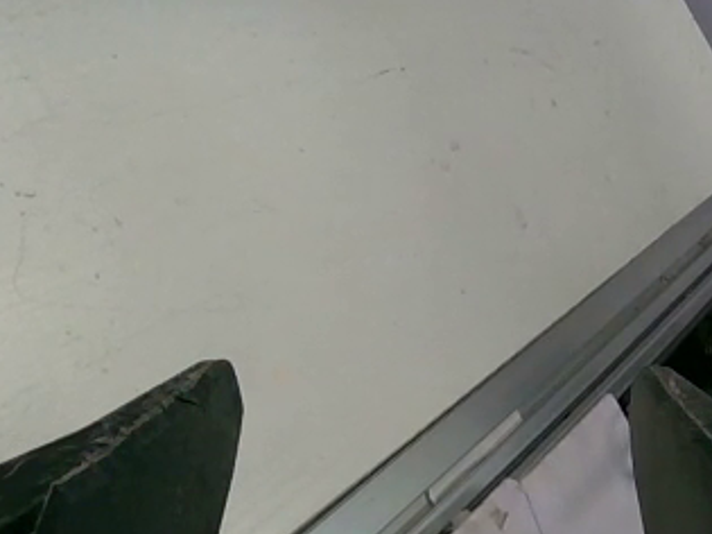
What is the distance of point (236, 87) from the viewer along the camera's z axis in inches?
15.71

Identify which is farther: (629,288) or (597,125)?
(597,125)

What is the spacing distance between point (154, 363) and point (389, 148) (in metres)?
0.167

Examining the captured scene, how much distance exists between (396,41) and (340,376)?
19.0 centimetres

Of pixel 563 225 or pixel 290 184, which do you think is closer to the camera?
pixel 290 184

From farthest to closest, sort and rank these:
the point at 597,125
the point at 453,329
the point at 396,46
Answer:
the point at 597,125
the point at 396,46
the point at 453,329

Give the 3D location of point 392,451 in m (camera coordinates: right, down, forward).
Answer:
(0.016, 0.078, 0.377)

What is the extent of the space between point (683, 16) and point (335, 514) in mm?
503

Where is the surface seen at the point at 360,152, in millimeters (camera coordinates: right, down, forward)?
(3, -54, 427)

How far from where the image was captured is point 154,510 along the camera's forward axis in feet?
0.374

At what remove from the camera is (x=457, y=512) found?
0.386 meters

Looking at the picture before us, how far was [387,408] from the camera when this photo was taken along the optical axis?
0.383 metres

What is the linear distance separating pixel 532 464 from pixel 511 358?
2.13 inches

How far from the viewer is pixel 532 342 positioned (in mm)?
449

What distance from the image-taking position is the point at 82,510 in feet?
0.311

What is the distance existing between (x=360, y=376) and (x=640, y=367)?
18.8cm

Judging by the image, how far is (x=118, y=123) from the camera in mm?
360

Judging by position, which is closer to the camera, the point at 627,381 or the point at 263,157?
the point at 263,157

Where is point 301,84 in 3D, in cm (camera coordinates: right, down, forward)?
(-2.4, -8.4, 42.1)

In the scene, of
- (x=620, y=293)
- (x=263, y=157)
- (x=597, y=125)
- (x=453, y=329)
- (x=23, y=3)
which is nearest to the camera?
(x=23, y=3)

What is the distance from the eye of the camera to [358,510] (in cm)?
36.0

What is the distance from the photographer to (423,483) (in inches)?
15.07

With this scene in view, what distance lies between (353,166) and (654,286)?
21.9cm
